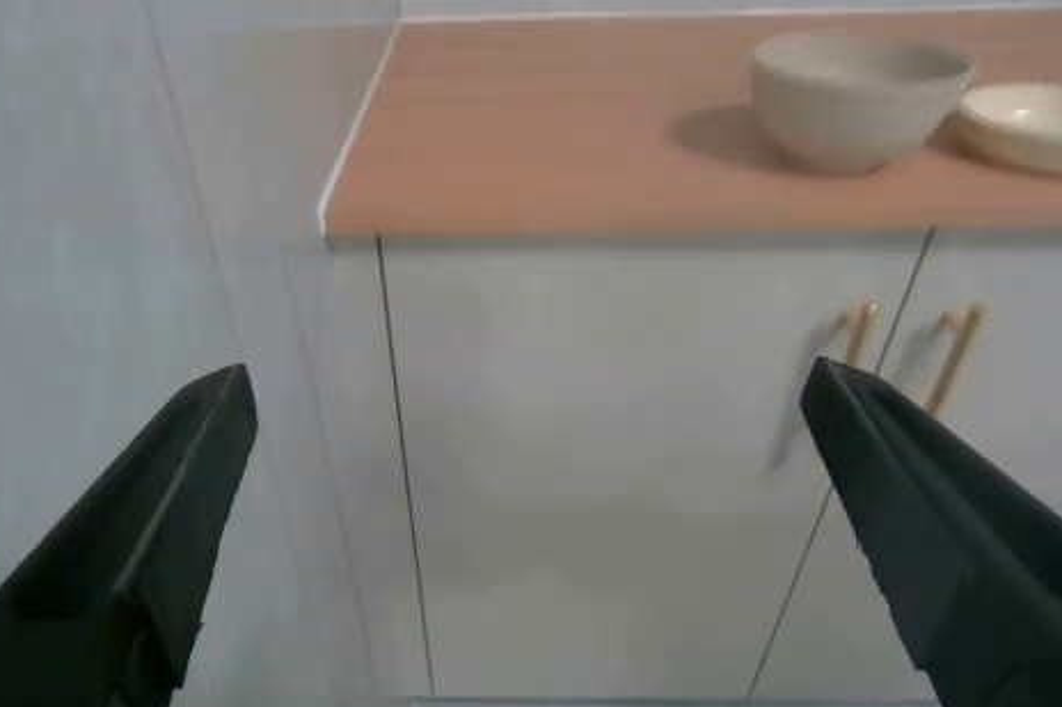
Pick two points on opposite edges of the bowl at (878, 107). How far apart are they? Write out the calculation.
Physical size: about 12.6 cm
Opposite edges: (755, 97), (948, 113)
Size in pixels = sqrt((948 - 755)^2 + (113 - 97)^2) = 194 px
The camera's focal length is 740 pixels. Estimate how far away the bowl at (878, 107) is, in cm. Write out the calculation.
Depth = focal length * physical size / size in pixels = 740 * 12.6 / 194 = 48.1 cm
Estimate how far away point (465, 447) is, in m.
0.615
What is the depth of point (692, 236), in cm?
49.0
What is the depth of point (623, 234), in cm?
48.7
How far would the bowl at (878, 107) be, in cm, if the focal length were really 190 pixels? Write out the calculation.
Depth = focal length * physical size / size in pixels = 190 * 12.6 / 194 = 12.3 cm
